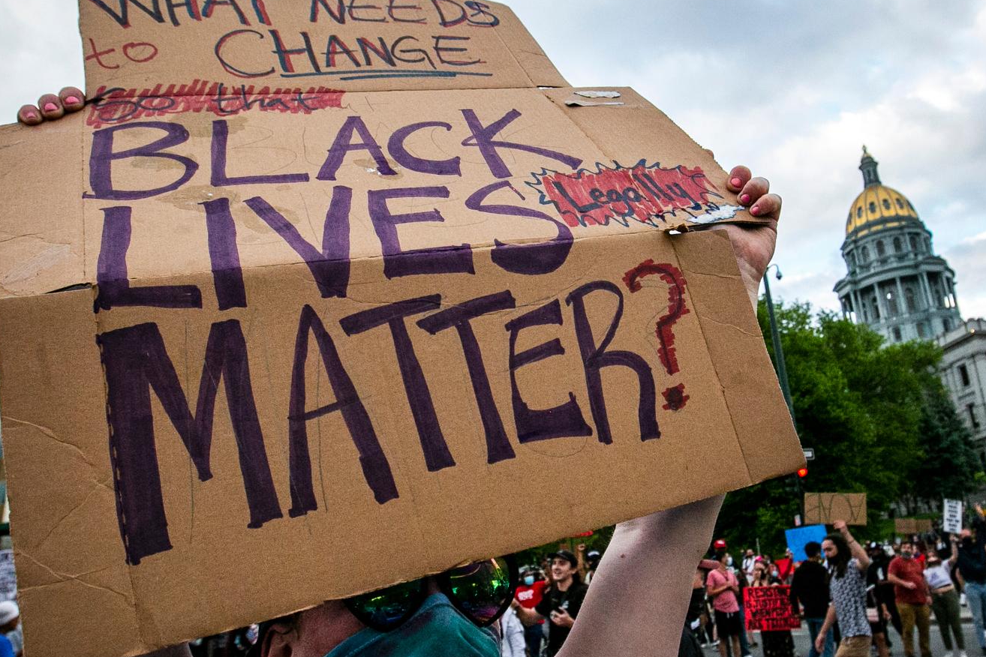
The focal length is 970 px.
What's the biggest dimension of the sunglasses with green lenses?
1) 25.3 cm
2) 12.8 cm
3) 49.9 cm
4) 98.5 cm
2) 12.8 cm
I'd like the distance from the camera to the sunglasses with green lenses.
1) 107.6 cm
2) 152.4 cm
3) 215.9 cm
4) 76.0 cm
4) 76.0 cm
